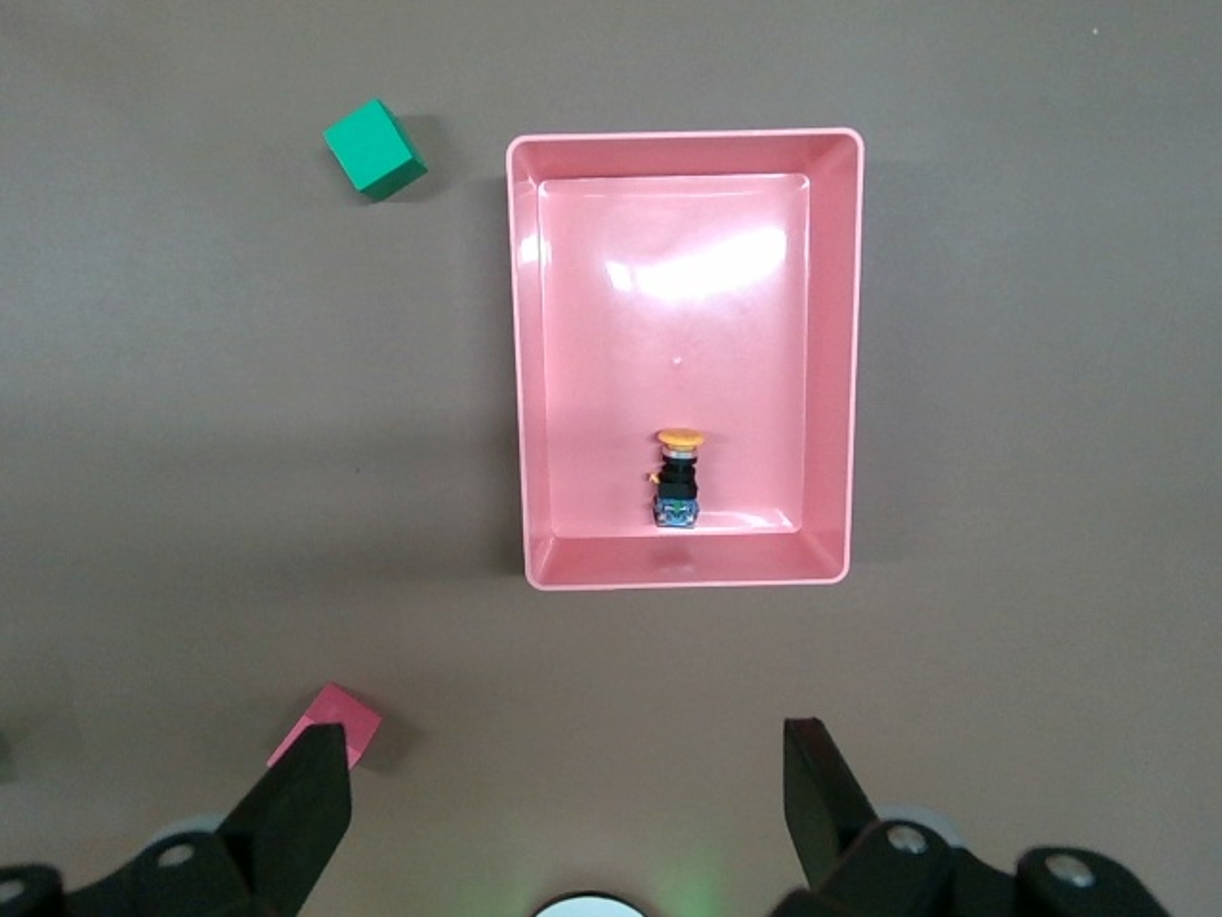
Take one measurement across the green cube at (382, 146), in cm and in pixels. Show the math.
Actual span ≈ 5.4 cm
Edges: (344, 171), (405, 132)
Apparent span = √((405 - 344)² + (171 - 132)²) = 72 px
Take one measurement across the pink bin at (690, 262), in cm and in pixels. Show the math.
Actual span ≈ 32.5 cm
Edges: (683, 134), (695, 583)
Apparent span = √((695 - 683)² + (583 - 134)²) = 449 px
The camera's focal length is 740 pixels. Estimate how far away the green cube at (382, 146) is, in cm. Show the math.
Distance from the camera = focal length × actual span / apparent span = 740 × 5.4 / 72 = 55.5 cm
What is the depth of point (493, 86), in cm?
57.7
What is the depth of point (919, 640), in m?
0.664
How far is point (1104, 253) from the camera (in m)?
0.598
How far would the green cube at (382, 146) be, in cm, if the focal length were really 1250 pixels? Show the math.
Distance from the camera = focal length × actual span / apparent span = 1250 × 5.4 / 72 = 93.8 cm
